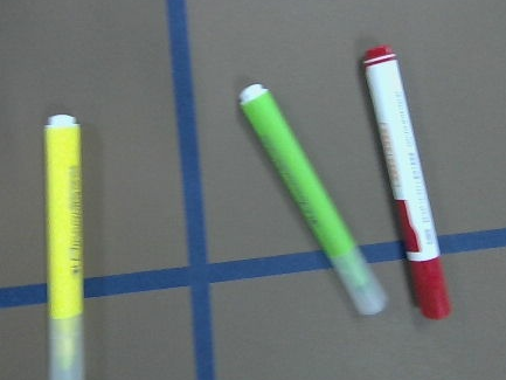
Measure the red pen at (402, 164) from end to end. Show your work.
Physical size ≈ 14.4 cm
Opposite edges: (376, 47), (438, 318)
Size in pixels = sqrt((438 - 376)^2 + (318 - 47)^2) = 278 px
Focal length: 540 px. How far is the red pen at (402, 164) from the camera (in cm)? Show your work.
Depth = focal length * physical size / size in pixels = 540 * 14.4 / 278 = 28.0 cm
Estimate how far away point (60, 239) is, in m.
0.26
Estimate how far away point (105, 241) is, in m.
0.28
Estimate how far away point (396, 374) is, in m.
0.29
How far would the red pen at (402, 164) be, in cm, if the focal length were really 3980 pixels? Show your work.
Depth = focal length * physical size / size in pixels = 3980 * 14.4 / 278 = 206.2 cm
